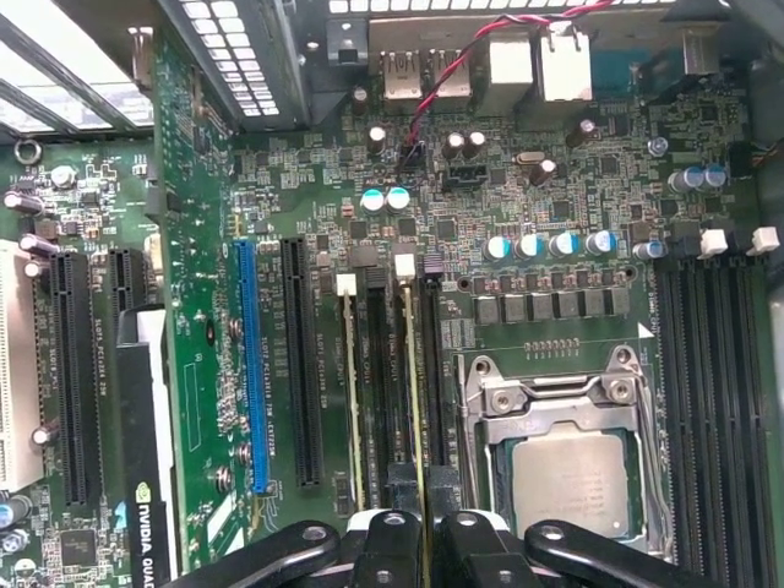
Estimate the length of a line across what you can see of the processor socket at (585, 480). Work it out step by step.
Actual size ≈ 4.4 cm
Endpoints: (512, 480), (626, 480)
Size in the image = 626 - 512 = 114 px
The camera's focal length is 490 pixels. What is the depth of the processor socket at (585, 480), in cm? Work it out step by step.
Distance from the camera = focal length · actual size / size in the image = 490 · 4.4 / 114 = 18.9 cm
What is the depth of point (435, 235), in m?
0.186
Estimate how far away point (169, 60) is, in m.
0.120
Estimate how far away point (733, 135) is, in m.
0.195
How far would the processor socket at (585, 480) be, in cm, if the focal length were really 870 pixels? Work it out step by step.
Distance from the camera = focal length · actual size / size in the image = 870 · 4.4 / 114 = 33.6 cm
